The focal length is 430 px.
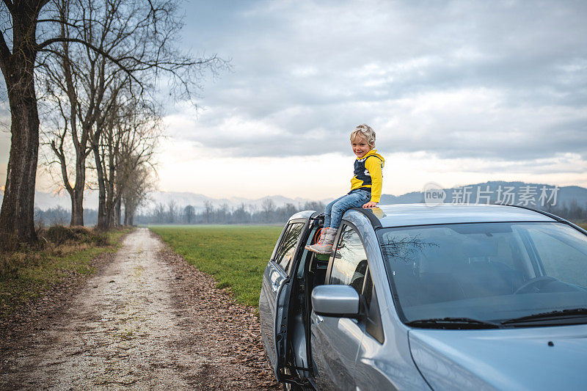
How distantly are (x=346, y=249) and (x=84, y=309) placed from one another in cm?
734

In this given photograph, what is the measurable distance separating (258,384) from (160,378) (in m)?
1.15

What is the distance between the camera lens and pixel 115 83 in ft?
91.5

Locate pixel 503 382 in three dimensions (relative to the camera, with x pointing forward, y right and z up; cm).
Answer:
(167, 82, -73)

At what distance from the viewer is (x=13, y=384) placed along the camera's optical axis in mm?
4680

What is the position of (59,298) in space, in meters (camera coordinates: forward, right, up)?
(9.61, -5.24, -2.31)

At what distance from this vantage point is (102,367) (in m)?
5.24

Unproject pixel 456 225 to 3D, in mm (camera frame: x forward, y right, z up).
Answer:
(2982, 1133, -209)

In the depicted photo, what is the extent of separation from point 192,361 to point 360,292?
3.68 meters

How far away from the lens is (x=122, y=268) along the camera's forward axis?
50.6ft

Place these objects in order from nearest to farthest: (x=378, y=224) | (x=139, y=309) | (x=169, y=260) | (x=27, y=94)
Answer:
1. (x=378, y=224)
2. (x=139, y=309)
3. (x=27, y=94)
4. (x=169, y=260)

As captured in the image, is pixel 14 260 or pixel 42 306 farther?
pixel 14 260

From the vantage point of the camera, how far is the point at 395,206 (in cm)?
397

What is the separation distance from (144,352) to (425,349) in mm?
4951

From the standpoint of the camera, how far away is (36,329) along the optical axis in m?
7.07

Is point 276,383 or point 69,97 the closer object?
point 276,383

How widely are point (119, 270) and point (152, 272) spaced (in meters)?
1.32

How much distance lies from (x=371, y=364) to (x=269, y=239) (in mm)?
43644

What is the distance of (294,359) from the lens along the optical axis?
4086 millimetres

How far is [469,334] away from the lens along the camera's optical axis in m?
2.07

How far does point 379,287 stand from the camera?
8.09 feet

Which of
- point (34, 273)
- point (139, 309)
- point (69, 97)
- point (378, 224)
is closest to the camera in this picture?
point (378, 224)
